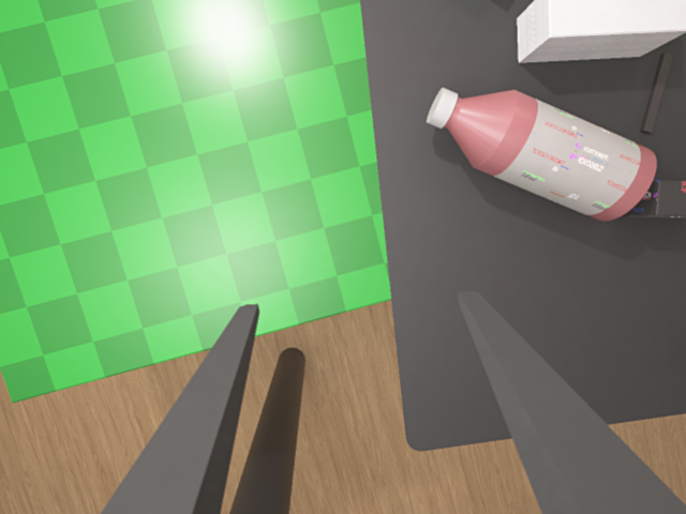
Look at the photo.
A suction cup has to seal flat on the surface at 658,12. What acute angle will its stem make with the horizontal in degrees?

90 deg.

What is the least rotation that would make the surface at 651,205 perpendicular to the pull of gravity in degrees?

89 deg.

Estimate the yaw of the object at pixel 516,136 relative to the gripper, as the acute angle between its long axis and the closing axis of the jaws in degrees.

25 deg.

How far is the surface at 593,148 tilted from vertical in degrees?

82 deg.

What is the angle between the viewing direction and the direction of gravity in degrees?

6 deg.

